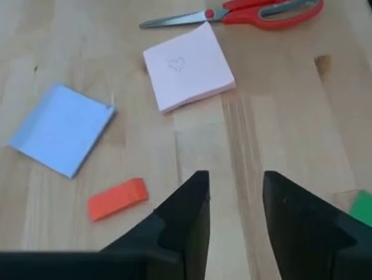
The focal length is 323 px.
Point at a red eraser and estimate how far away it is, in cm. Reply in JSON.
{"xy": [117, 200], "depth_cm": 26.8}
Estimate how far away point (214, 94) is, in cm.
30.2
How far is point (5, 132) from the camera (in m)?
0.33
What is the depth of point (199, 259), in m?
0.08
